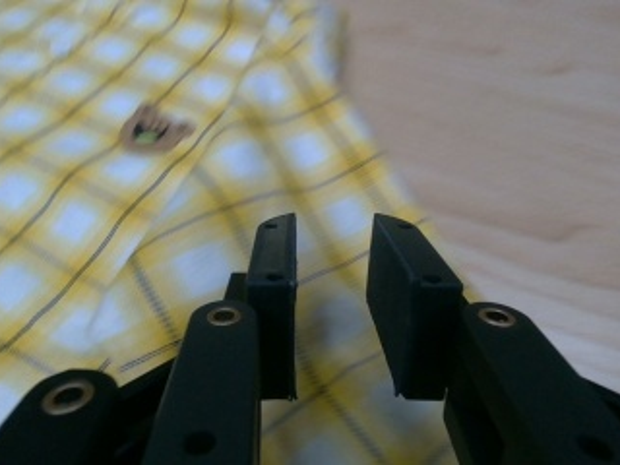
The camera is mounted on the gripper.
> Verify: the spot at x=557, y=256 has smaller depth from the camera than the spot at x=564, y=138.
Yes
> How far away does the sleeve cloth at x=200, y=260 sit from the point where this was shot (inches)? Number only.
5.6
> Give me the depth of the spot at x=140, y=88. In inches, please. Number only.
7.5
